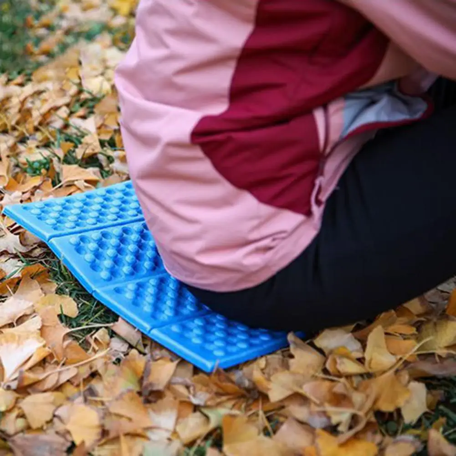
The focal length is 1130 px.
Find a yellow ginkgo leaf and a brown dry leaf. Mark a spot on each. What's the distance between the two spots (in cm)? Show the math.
Yellow ginkgo leaf: pixel (41, 407), depth ≈ 122.7 cm
Brown dry leaf: pixel (200, 423), depth ≈ 120.7 cm
Offset in the image plane ≈ 17.5 cm
Depth offset = 122.7 - 120.7 = 2.0 cm
Distance = sqrt(offset in the image plane^2 + depth offset^2) = sqrt(17.5^2 + 2.0^2) = 17.6 cm
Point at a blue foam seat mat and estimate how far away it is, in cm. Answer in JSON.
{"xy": [138, 277], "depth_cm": 140.3}
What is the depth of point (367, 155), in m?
1.207
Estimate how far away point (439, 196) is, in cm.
117.5
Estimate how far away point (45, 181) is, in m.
1.693
